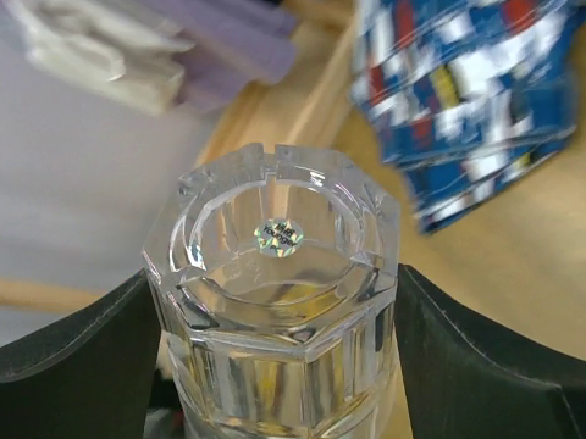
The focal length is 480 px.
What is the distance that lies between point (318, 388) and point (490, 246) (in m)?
0.334

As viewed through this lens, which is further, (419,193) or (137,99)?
(137,99)

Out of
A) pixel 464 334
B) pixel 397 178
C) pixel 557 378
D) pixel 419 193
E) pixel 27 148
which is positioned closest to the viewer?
pixel 557 378

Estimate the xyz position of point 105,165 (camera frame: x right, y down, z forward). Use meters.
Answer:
(-0.314, -0.091, 0.804)

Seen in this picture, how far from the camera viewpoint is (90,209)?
33.23 inches

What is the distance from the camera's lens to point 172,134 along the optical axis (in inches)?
32.08

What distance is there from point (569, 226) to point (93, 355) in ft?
1.222

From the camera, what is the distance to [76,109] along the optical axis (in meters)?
0.734

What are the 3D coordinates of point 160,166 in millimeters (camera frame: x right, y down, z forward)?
(-232, -93, 842)

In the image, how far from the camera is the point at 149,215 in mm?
896

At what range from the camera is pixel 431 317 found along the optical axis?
0.104 meters

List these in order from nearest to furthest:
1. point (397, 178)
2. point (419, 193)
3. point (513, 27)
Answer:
point (513, 27)
point (419, 193)
point (397, 178)

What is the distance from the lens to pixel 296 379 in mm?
123

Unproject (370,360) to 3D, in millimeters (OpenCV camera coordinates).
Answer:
(22, 39, 133)

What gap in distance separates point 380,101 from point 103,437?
18.21 inches

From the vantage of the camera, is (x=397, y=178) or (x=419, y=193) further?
(x=397, y=178)

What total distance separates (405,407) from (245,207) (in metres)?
0.372

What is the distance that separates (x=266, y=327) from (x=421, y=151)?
0.383m

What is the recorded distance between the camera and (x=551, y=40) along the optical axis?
0.365 m

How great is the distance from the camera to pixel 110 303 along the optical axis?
0.113 meters

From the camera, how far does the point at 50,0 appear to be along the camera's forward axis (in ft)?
1.456

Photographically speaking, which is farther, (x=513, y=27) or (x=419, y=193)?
(x=419, y=193)

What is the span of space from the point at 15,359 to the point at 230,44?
470 millimetres
